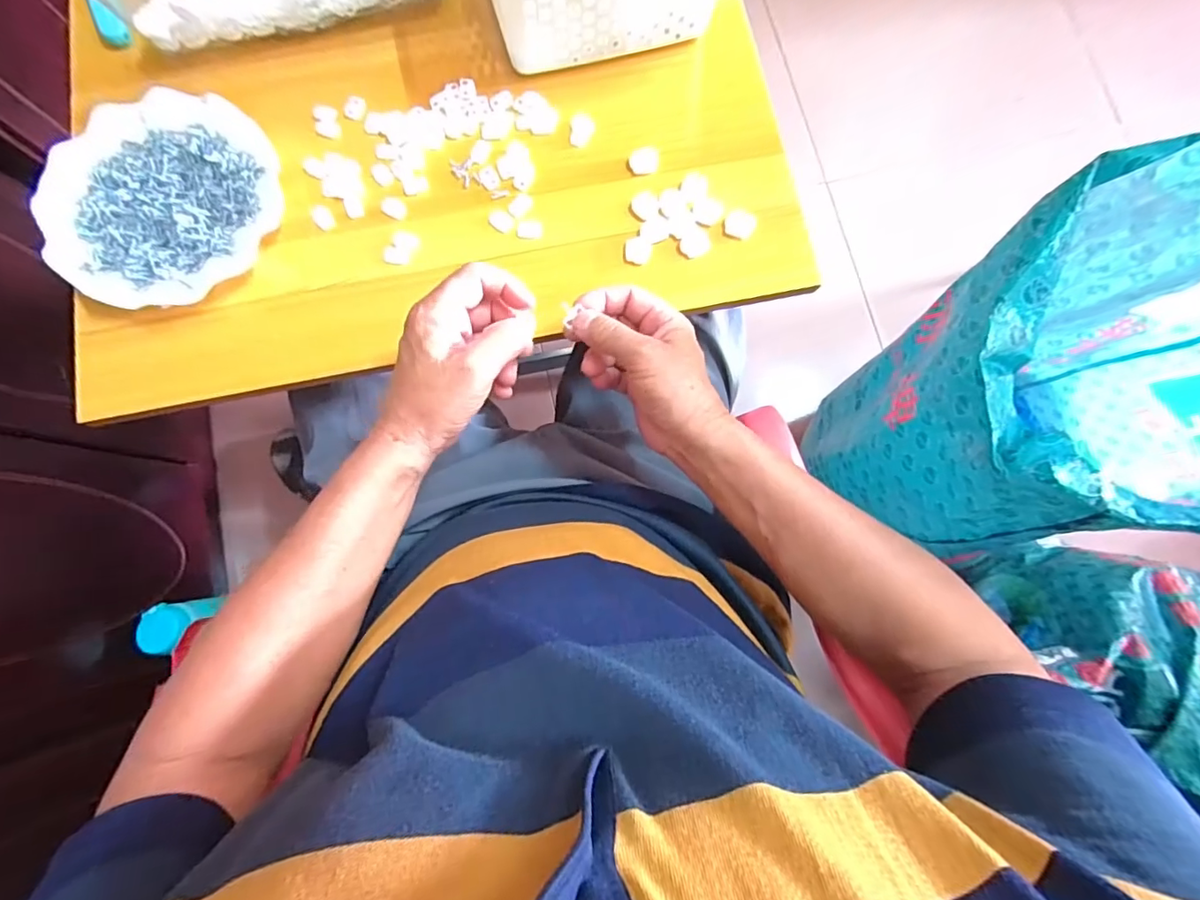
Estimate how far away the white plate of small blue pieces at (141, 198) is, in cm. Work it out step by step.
Edge pixels: (30, 204), (284, 204)
Real size ≈ 20.7 cm
Size in pixels = 284 − 30 = 254 px
Focal length ≈ 520 px
Depth = focal length × real size ÷ size in pixels = 520 × 20.7 ÷ 254 = 42.4 cm
